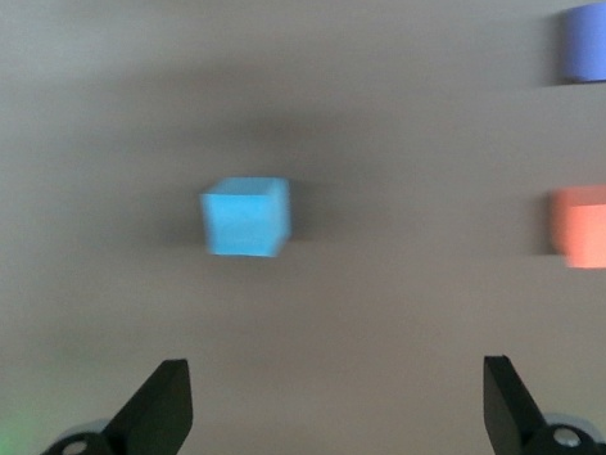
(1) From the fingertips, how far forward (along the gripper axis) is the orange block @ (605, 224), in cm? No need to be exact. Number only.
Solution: 27
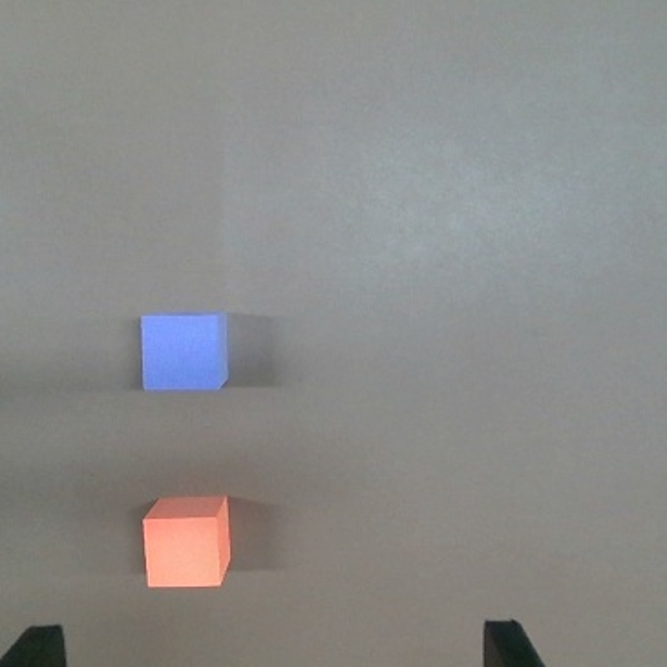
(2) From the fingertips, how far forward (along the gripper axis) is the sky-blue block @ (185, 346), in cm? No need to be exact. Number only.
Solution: 40
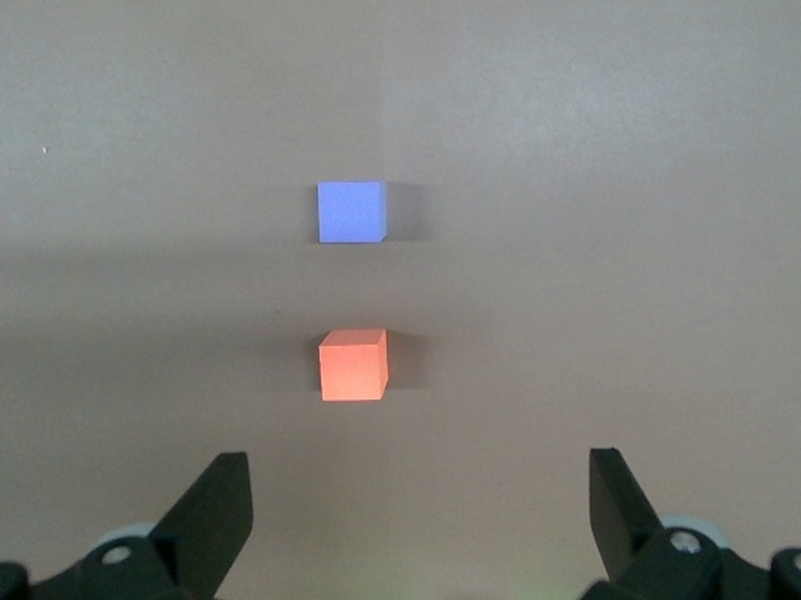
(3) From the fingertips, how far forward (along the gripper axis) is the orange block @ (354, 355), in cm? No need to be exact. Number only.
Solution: 42
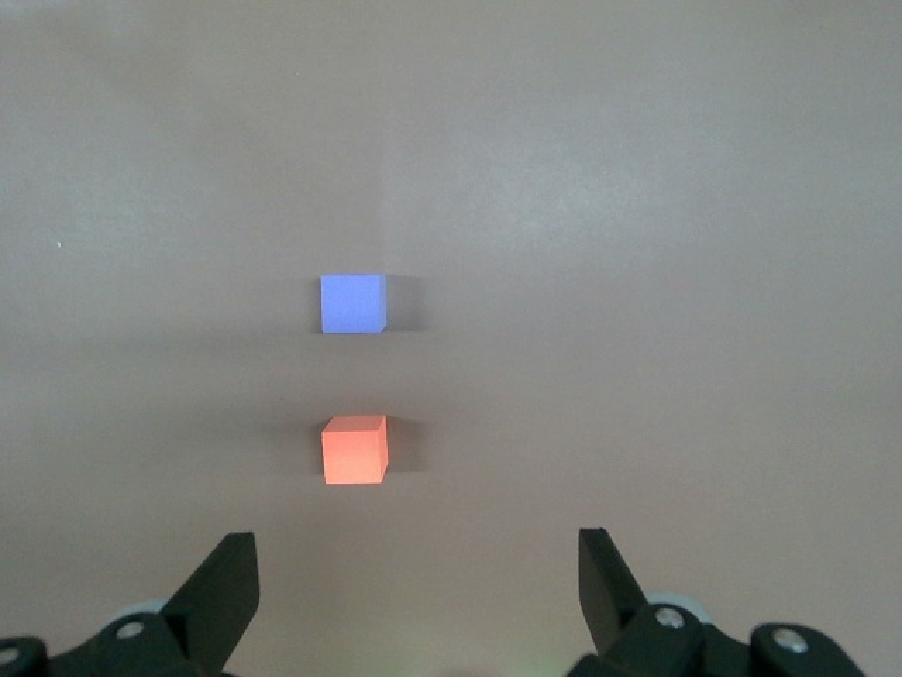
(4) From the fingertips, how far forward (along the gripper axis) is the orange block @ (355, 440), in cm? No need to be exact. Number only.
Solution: 42
